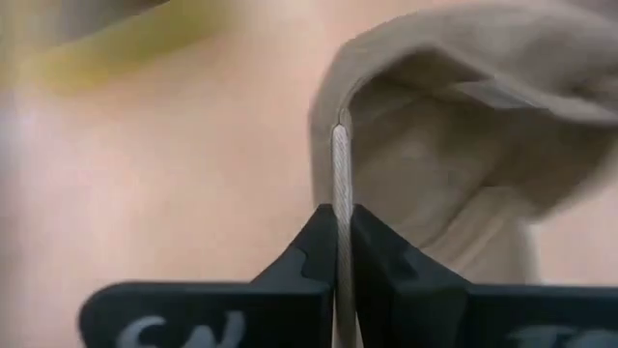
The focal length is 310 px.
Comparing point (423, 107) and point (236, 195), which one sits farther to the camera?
point (236, 195)

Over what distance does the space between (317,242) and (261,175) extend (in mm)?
256

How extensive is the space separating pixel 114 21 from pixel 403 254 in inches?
14.76

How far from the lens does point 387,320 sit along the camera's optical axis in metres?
0.064

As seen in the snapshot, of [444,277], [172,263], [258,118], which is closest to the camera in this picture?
[444,277]

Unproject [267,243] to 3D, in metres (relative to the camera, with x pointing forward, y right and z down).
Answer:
(0.307, -0.038, 0.069)

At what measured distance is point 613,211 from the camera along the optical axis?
0.235 metres

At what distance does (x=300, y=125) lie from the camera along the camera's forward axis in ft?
1.121

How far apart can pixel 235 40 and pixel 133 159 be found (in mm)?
180

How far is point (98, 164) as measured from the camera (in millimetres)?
334

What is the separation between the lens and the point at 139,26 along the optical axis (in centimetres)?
33.1

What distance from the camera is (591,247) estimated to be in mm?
222

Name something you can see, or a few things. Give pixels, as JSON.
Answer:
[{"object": "tan hat", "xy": [324, 159]}]

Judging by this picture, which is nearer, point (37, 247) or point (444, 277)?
point (444, 277)

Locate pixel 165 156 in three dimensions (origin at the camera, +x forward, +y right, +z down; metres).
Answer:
(0.336, -0.152, -0.017)

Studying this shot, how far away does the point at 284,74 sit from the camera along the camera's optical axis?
1.167 feet

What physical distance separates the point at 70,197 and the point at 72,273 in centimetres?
7.7

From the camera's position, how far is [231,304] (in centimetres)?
3.5
